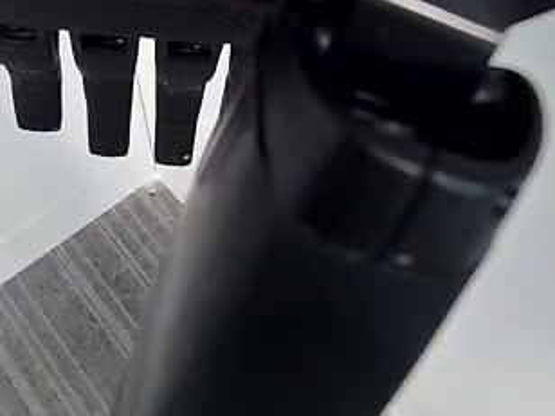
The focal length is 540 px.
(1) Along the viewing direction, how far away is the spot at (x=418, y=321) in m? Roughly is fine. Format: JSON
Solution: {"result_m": 0.07}
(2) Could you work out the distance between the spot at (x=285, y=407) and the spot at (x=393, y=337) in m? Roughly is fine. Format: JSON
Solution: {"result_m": 0.02}
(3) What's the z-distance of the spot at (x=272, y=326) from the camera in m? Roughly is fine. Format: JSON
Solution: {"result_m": 0.06}
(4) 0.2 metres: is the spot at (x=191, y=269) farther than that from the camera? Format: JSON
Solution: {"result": false}
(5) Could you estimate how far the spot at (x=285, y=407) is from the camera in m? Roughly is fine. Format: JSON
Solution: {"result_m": 0.07}
